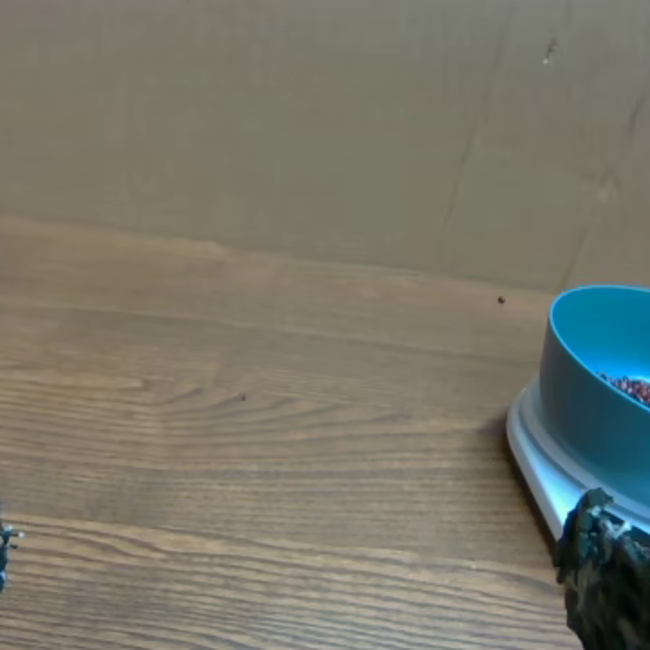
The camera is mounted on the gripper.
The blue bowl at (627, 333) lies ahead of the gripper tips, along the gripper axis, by 28.2cm.
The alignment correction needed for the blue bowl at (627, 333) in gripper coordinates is 22.7cm to the right and 10.5cm down.
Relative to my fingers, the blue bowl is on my right.
